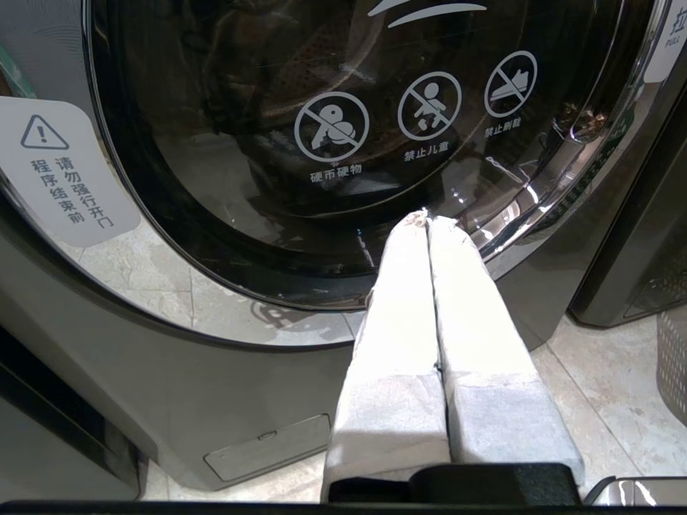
Point to the dryer door, then give the depth in mm. Return JSON. Answer: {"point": [356, 143], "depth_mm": 346}
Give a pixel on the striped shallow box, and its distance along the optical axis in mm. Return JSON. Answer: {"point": null, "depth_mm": null}
Given point (0, 306) and point (596, 295), return the one farther from the camera. Return JSON. Answer: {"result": "point (596, 295)"}
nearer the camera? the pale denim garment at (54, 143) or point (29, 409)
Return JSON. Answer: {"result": null}
